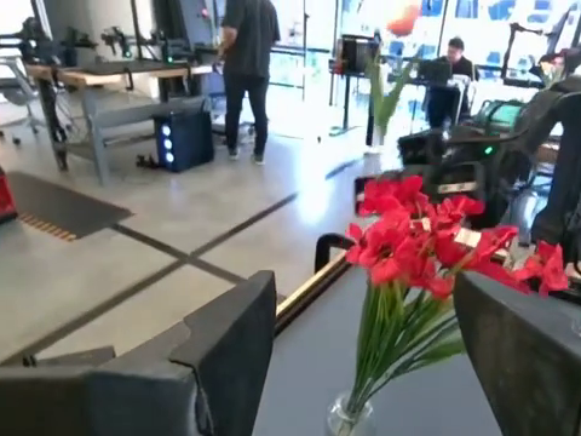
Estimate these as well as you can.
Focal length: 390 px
> To get my fingers lined up with the red flowers seen at 423,236, which way and how far do I move sideways?
1) right 55 mm
2) left 55 mm
1
> Suppose you drive the end effector forward by 300 mm. Would you still come up short of the red flowers seen at 423,236?
1) Yes
2) No
2
